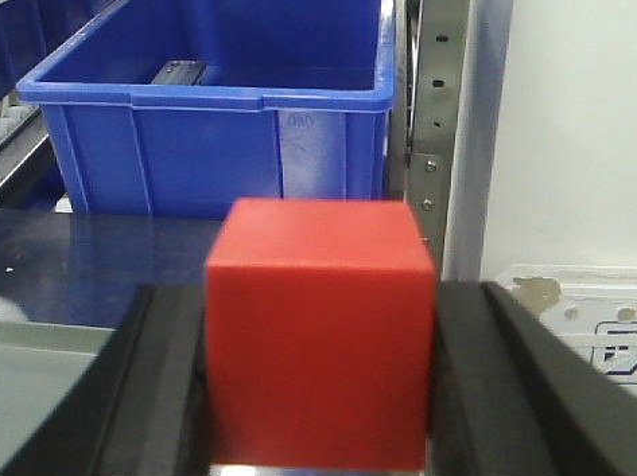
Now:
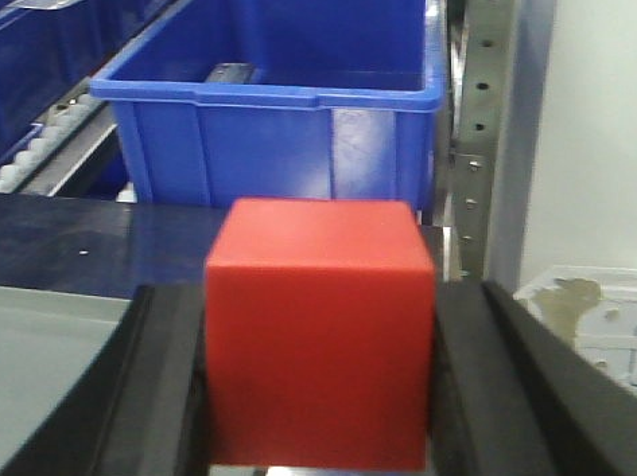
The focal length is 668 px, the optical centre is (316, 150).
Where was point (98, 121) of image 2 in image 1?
[36, 125]
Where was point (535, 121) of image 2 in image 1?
[493, 118]
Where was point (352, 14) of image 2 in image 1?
[307, 8]
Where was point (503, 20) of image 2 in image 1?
[456, 15]
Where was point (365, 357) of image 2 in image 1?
moved
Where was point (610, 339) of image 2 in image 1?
[571, 337]
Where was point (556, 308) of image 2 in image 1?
hidden
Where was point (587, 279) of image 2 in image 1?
[547, 277]
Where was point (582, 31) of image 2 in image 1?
[539, 25]
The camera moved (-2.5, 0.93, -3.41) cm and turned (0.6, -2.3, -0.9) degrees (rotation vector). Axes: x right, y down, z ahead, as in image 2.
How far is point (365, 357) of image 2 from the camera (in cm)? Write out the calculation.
Match in image 1: it moved, so can't triangulate
Estimated depth ≈ 9.7 cm
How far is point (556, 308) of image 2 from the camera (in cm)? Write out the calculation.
Match in image 1: hidden, so can't triangulate
Estimated depth ≈ 87.4 cm
